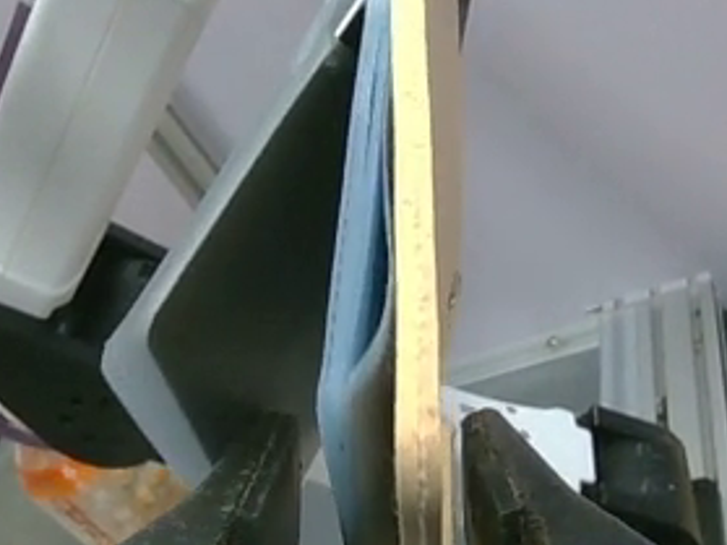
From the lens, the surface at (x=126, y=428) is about 45.2 centimetres away.
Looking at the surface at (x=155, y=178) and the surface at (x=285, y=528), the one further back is the surface at (x=155, y=178).
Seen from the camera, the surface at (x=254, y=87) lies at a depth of 73.5 centimetres.
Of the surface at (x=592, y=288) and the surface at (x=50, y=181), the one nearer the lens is the surface at (x=50, y=181).
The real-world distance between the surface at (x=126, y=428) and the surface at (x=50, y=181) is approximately 11.9 centimetres.
